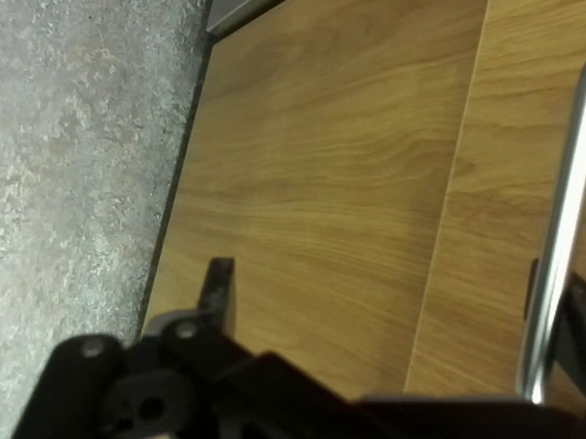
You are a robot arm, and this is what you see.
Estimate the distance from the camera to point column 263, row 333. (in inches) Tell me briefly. Depth: 17.9 inches.
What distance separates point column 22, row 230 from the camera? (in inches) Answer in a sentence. Its depth is about 30.5 inches.
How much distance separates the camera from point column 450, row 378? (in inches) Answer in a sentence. I'd estimate 10.5 inches.
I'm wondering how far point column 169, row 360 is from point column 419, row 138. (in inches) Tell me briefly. Looks like 10.4 inches.
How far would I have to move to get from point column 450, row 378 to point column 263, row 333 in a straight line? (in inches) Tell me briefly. About 8.5 inches.
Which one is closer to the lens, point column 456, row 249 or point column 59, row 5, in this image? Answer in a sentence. It's point column 456, row 249.
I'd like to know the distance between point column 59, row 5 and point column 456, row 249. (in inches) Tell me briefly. roughly 28.8 inches
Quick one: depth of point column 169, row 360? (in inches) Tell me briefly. About 4.3 inches.
